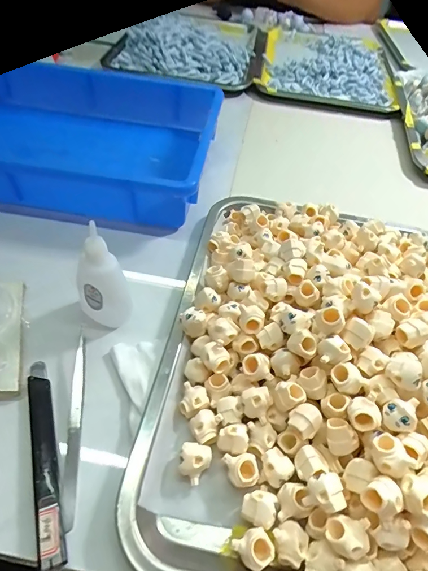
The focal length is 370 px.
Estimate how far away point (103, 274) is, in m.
0.27
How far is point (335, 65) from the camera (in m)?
0.73
